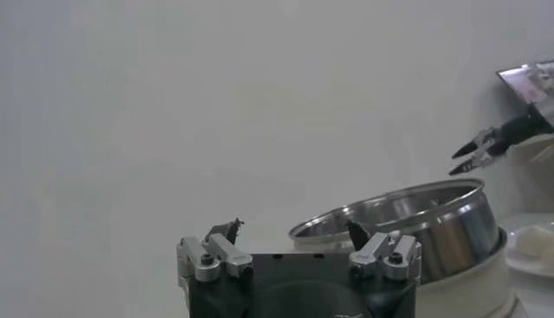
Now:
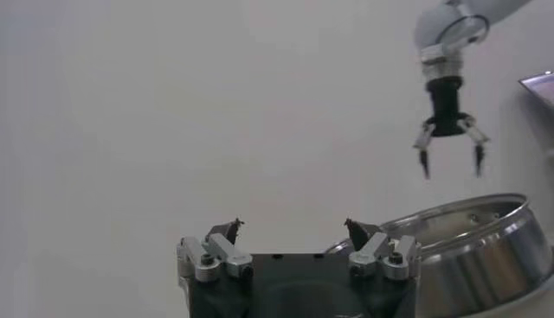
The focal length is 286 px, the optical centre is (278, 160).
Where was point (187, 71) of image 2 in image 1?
[166, 38]
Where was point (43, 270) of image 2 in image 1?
[9, 236]
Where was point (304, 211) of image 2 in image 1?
[279, 188]
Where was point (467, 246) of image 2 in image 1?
[424, 224]
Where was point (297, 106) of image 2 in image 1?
[278, 83]
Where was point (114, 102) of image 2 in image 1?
[87, 66]
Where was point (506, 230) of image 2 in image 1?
[460, 210]
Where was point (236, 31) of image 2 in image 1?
[220, 0]
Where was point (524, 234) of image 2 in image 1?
[475, 214]
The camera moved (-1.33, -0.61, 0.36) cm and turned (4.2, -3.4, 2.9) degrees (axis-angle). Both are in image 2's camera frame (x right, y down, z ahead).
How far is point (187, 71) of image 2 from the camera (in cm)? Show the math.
Same point in image 1: (166, 38)
Lens distortion: small
With the camera's turn undone = (166, 38) rotated by (-4.2, 3.4, -2.9) degrees = (183, 69)
Disparity in x = 183 - 187 = -4 px, too small to triangulate
Depth ≈ 74.7 cm
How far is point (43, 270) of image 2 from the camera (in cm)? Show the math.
Same point in image 1: (9, 236)
Lens distortion: small
With the camera's turn undone = (9, 236) rotated by (-4.2, 3.4, -2.9) degrees = (38, 267)
Disparity in x = 38 - 43 = -5 px, too small to triangulate
Depth ≈ 60.8 cm
